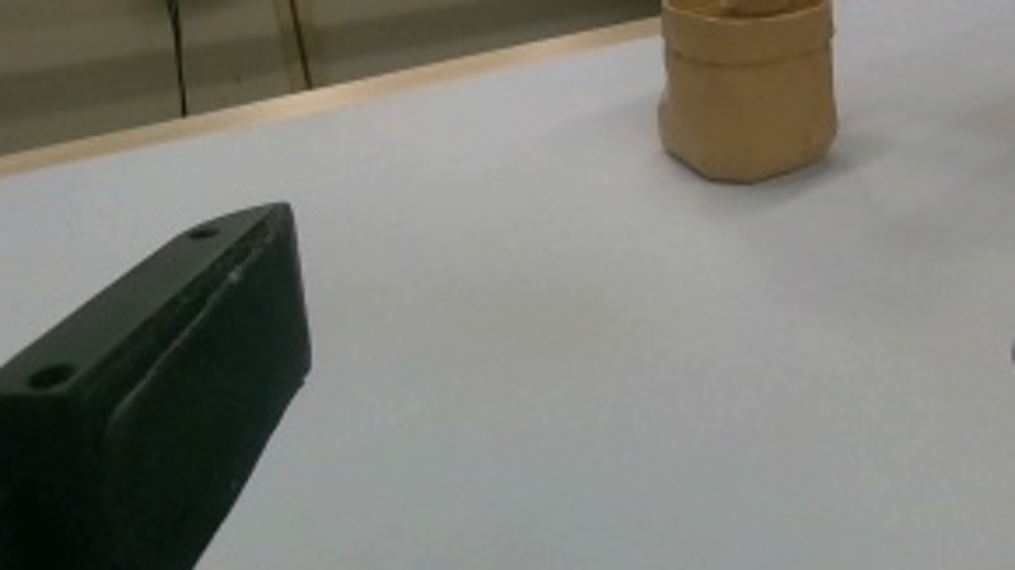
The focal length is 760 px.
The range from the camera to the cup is 12.6 inches.
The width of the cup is 3.0 inches.
